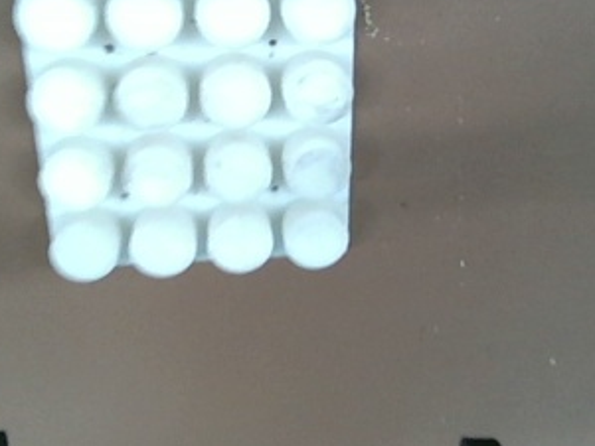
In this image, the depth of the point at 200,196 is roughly 32.8 cm.
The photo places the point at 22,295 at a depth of 34.2 cm.
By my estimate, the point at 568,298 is 37.4 cm from the camera.
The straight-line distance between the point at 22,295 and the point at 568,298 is 25.6 cm.
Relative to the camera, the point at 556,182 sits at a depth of 34.5 cm.
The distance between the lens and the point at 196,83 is 30.5 cm.
